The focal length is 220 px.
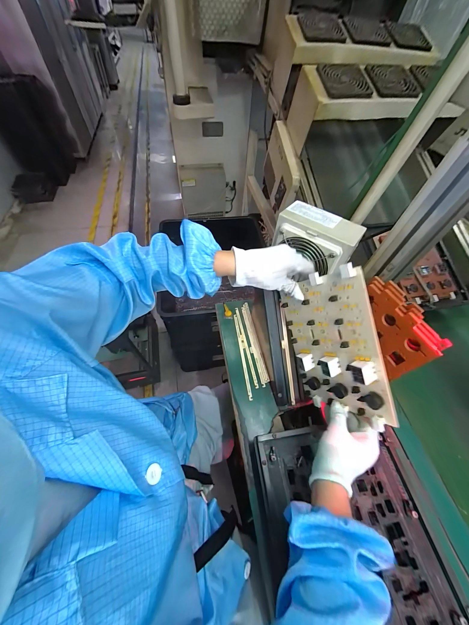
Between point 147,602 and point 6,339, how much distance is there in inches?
9.76

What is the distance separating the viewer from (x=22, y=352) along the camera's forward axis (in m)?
0.199

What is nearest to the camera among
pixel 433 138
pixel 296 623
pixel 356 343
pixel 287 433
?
pixel 296 623

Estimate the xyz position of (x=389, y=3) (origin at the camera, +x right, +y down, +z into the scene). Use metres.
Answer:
(0.503, -1.003, 0.723)

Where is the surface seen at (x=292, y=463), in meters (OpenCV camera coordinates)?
(0.097, 0.251, 0.371)

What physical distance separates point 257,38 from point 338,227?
107.5cm

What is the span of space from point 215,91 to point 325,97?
3.185 ft

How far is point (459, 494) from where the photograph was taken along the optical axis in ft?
1.292

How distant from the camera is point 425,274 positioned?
0.590 meters

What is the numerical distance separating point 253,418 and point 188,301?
0.842 meters

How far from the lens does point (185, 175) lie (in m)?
1.493

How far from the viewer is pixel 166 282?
34.9 centimetres

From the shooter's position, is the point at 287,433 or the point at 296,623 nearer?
the point at 296,623

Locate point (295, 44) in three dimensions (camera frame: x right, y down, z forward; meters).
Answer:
(0.172, -0.759, 0.631)

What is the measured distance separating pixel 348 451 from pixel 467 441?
0.383 m

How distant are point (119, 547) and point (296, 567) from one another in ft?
0.583

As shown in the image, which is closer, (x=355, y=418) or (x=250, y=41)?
(x=355, y=418)

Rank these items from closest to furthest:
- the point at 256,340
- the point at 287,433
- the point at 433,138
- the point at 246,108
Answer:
the point at 287,433 < the point at 256,340 < the point at 433,138 < the point at 246,108

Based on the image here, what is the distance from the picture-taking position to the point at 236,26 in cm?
87.3

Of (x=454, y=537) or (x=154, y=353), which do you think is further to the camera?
(x=154, y=353)

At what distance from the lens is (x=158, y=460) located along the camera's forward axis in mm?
265

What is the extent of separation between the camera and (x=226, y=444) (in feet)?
2.087

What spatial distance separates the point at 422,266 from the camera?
0.595 m
